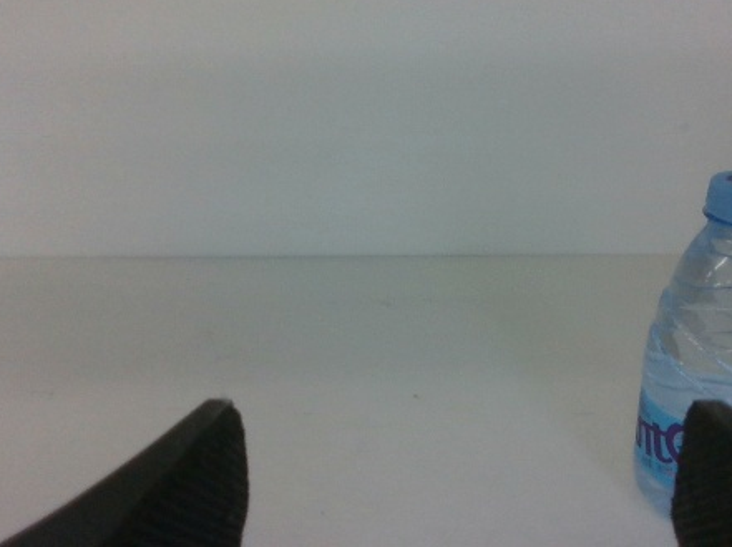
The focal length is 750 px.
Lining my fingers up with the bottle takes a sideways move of 119 millimetres to the right.
